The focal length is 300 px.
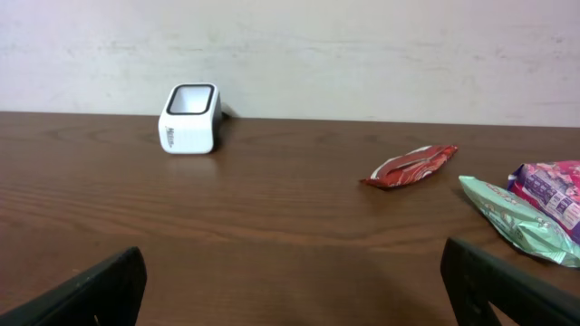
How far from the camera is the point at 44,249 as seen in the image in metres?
0.32

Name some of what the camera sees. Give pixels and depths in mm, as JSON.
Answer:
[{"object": "pink packet", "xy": [553, 192], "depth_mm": 330}, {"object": "red packet", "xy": [410, 167], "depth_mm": 406}, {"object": "green packet", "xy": [515, 220], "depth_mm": 290}, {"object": "scanner", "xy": [189, 118], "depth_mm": 467}]

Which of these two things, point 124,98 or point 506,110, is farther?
point 124,98

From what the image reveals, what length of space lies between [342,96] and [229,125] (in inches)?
9.13

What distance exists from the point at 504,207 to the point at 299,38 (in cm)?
41.3

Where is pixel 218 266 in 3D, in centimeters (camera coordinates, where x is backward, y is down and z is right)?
(-29.5, 10.6, -6.9)

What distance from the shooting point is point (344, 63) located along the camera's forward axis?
552 millimetres

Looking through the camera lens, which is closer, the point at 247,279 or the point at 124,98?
the point at 247,279

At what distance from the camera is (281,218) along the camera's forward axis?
0.35m

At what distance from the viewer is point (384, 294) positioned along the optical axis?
26.5 centimetres

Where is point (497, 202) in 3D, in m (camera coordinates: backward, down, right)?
(-0.316, 0.044, 0.227)

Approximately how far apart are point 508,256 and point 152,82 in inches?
25.45

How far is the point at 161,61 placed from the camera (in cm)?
58.0

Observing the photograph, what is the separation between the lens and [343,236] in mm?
327

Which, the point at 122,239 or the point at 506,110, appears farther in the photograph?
the point at 506,110

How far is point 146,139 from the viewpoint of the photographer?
1.781ft

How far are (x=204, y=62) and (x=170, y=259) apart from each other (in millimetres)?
402

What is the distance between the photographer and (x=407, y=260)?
29.7cm
